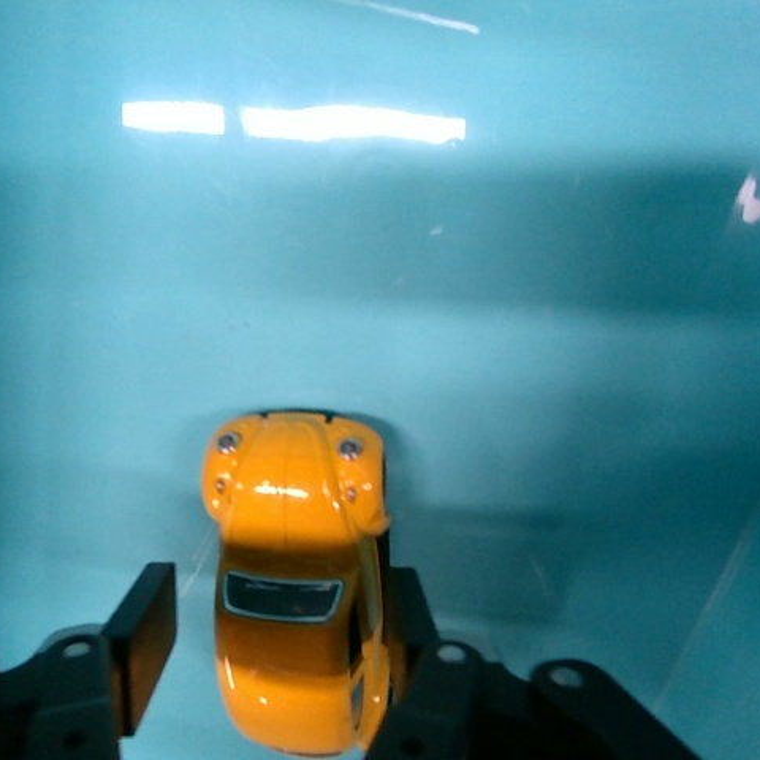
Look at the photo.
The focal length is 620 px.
The straight-line distance between the gripper tips and the car at [290, 507] is 4cm.
